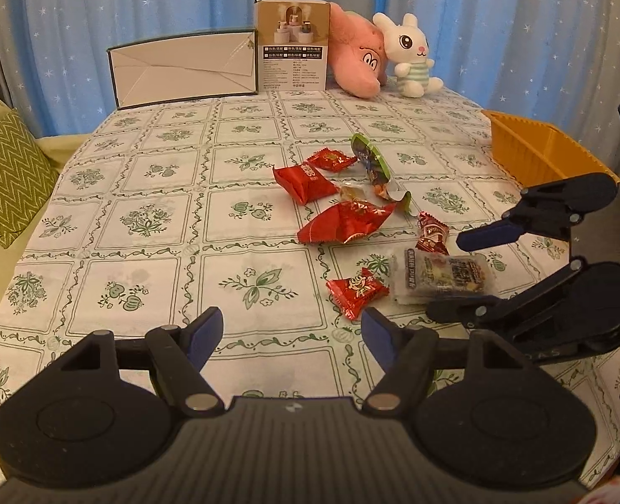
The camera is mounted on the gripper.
Straight-line distance, point <382, 454> to point <419, 336>? [cm]
~5.2 cm
distance camera point <382, 454>
[cm]
Close to 4.7 cm.
Any idea how far point <371, 414> is from point <371, 158>? [cm]
I'd say 27.8 cm.
what is distance of point <268, 112> to the camera
[cm]
43.4 cm from the camera.
i need the depth for point <419, 336>
[cm]
Estimated at 9.3 cm.
Point <371, 158> — depth? [cm]
About 30.2 cm.
